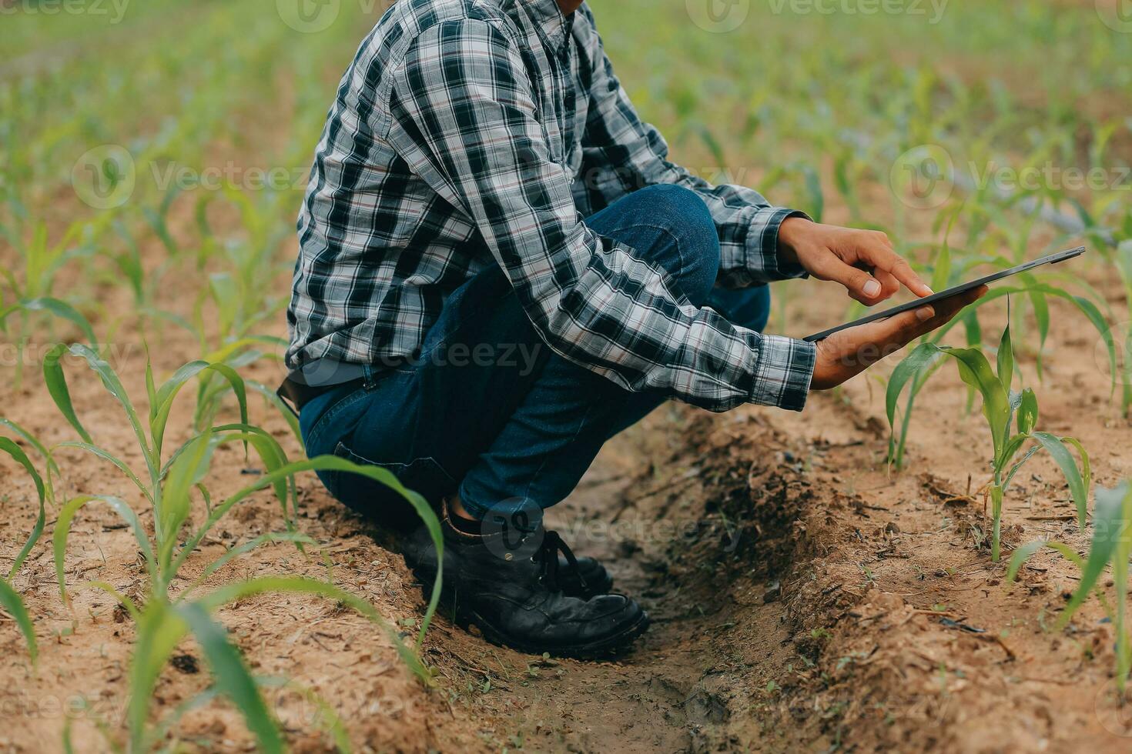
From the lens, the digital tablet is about 1.22 m away.
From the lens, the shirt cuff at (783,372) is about 1.24 m away.
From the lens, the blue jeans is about 1.35 m away.
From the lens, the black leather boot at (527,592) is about 1.42 m away.
